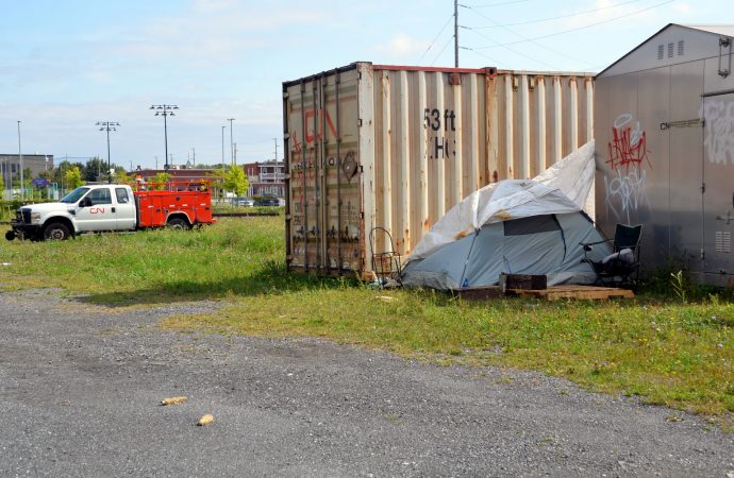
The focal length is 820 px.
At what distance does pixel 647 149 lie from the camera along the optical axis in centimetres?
1194

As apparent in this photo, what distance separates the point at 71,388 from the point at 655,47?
915cm

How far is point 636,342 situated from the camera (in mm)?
7715

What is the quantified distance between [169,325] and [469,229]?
176 inches

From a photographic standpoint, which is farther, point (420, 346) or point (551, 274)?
point (551, 274)

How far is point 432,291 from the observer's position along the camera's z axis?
11.4 m

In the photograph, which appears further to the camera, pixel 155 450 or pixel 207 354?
pixel 207 354

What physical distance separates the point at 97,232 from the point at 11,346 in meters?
18.0

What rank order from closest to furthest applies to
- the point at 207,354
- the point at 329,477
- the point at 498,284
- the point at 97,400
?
the point at 329,477 < the point at 97,400 < the point at 207,354 < the point at 498,284

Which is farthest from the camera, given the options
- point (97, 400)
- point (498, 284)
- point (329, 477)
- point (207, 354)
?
point (498, 284)

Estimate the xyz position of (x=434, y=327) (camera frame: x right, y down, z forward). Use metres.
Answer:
(0.73, 0.97, 8.89)

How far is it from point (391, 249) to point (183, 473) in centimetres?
833

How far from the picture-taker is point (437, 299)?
11.0m

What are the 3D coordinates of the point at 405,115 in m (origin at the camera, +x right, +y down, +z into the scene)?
(0.60, -1.93, 12.70)

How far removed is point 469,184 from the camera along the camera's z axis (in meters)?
13.3

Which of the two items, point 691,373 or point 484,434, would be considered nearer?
point 484,434

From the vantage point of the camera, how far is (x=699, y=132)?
11.0 metres

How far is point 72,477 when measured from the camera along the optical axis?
177 inches

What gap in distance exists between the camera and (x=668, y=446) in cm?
483

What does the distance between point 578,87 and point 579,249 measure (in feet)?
10.9

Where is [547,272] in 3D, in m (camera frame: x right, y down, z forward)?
(2.64, 0.49, 11.96)

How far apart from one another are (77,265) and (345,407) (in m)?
13.0

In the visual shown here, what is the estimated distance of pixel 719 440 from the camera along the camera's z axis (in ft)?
16.2
